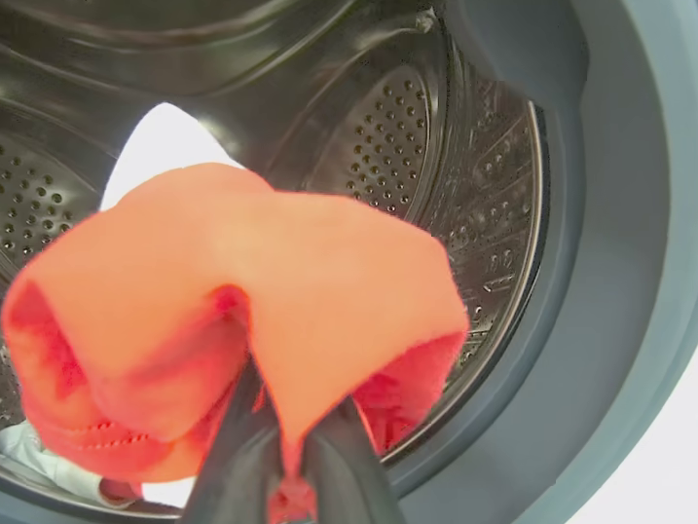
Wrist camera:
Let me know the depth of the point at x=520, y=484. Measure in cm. 20.5 cm.
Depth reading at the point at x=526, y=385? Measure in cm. 22.0 cm.
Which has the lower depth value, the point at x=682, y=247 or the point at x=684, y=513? The point at x=682, y=247.
